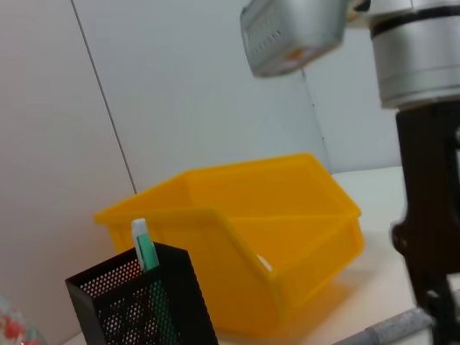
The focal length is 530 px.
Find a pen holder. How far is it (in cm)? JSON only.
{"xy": [125, 305], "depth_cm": 33.6}
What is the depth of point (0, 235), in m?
0.544
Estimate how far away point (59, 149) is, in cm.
59.9
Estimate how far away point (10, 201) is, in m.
0.555
